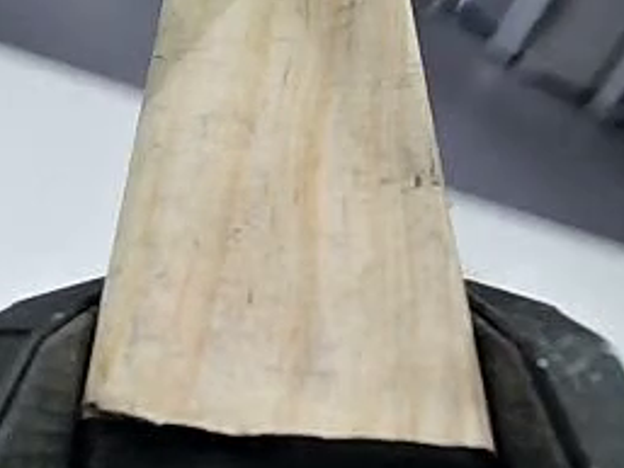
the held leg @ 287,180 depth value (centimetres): 9
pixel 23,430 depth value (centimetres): 6
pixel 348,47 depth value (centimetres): 10
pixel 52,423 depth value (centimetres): 7
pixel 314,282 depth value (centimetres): 8
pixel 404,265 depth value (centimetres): 8
